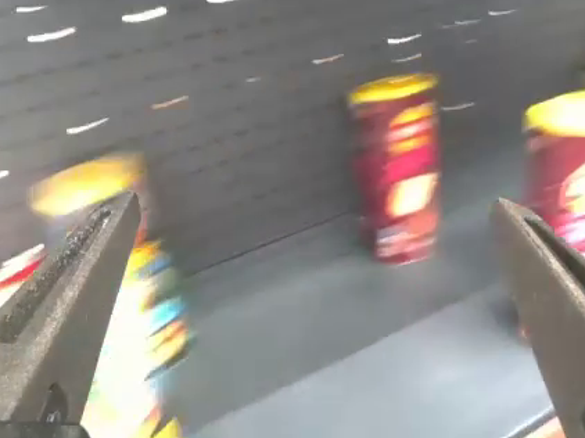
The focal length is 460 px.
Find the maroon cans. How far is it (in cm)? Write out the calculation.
Position in the image: (397, 169)
Opposite edges: (392, 77), (399, 264)
Apparent span = sqrt((399 - 392)^2 + (264 - 77)^2) = 187 px
True span: about 21.1 cm
Distance = focal length * true span / apparent span = 460 * 21.1 / 187 = 51.9 cm
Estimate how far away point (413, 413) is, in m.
0.365
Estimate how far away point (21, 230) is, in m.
0.404
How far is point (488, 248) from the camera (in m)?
0.536
